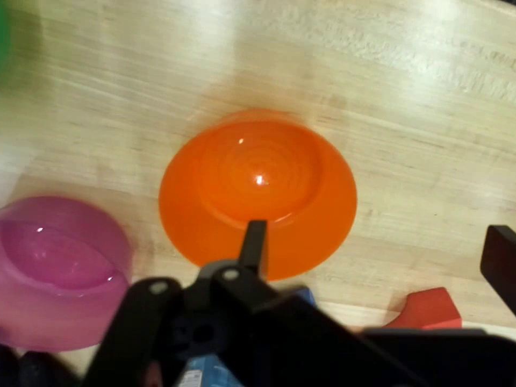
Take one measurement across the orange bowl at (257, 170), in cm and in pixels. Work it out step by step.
Real size ≈ 11.4 cm
Edge pixels: (165, 174), (355, 212)
Size in pixels = sqrt((355 - 165)^2 + (212 - 174)^2) = 194 px
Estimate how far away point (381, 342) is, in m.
0.09
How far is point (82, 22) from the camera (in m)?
0.22
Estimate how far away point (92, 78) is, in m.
0.24
